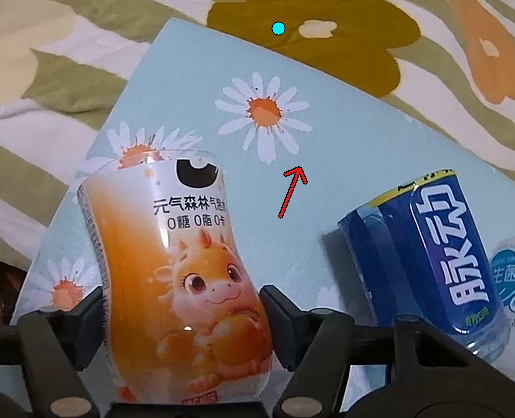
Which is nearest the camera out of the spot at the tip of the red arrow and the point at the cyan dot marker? spot at the tip of the red arrow
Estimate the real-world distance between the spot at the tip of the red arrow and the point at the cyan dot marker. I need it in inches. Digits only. 14.4
